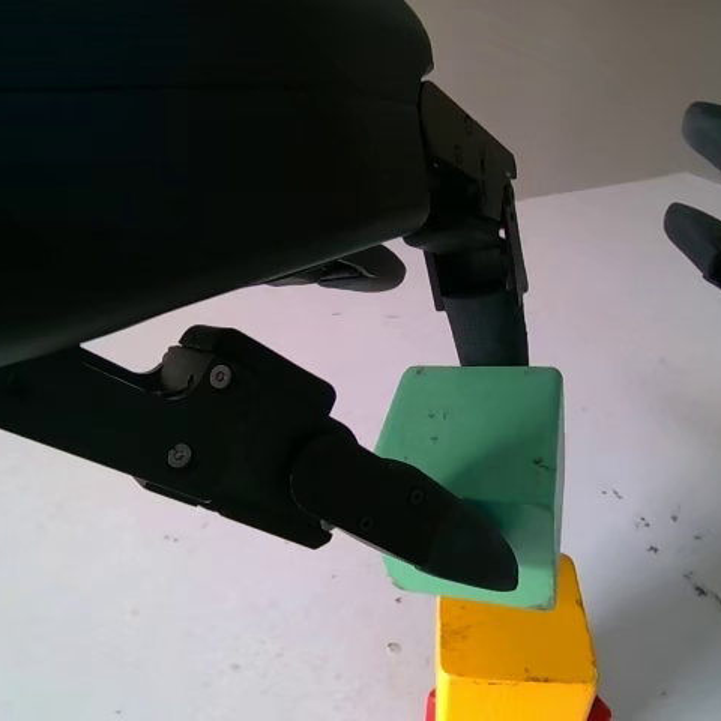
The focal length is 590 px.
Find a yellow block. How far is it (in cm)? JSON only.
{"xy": [511, 664], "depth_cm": 16.3}
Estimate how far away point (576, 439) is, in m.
0.357
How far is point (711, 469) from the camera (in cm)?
33.3
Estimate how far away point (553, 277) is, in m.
0.483
